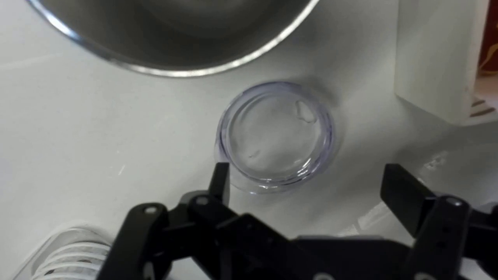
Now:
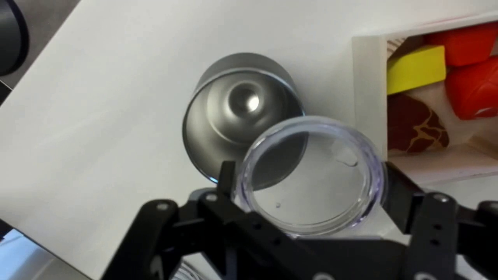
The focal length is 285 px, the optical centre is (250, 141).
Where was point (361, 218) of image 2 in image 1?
moved
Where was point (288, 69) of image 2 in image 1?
out of view
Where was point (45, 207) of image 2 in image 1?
out of view
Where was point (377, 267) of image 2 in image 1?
on the gripper
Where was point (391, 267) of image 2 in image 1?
on the gripper
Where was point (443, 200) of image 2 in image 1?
on the gripper
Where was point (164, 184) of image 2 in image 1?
[79, 126]
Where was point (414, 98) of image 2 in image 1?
out of view
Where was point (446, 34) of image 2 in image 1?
out of view
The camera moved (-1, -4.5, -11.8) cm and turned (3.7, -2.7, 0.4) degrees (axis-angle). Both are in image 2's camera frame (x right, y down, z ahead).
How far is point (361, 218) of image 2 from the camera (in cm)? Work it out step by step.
Match in image 1: it moved, so can't triangulate
Depth ≈ 16.8 cm
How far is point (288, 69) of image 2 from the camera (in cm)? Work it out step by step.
Match in image 1: out of view, so can't triangulate
Depth ≈ 27.2 cm
